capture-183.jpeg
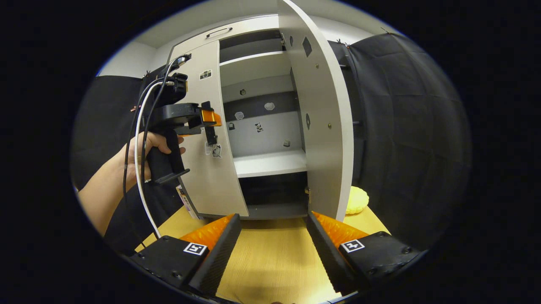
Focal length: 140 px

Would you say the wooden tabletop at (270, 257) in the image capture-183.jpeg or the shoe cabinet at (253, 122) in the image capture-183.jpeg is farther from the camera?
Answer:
the shoe cabinet
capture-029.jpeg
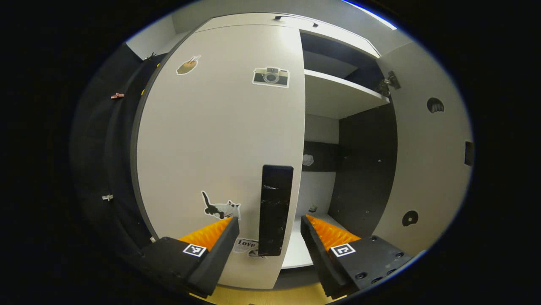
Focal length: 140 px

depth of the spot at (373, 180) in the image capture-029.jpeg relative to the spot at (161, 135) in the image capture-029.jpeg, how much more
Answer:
13.6 centimeters
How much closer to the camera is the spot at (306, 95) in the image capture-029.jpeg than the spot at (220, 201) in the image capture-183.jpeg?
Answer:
19.5 centimeters
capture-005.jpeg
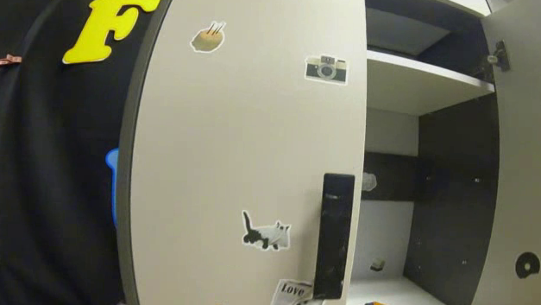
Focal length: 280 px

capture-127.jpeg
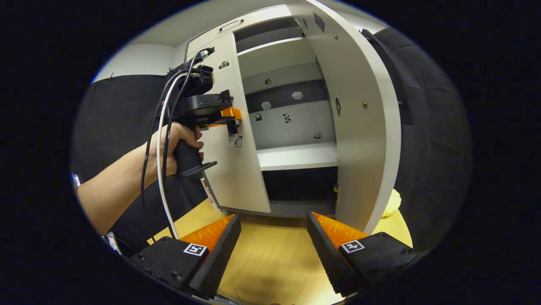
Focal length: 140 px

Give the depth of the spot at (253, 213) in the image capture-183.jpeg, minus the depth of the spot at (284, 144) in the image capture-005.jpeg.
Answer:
21.2 centimeters
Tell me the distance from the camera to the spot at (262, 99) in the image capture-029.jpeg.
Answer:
16.5 centimeters
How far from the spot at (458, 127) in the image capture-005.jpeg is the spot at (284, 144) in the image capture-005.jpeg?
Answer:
38.0 centimeters
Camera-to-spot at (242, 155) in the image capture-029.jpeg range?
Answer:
16.4 centimeters
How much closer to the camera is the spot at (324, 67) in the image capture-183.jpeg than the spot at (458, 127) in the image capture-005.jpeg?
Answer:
32.2 centimeters
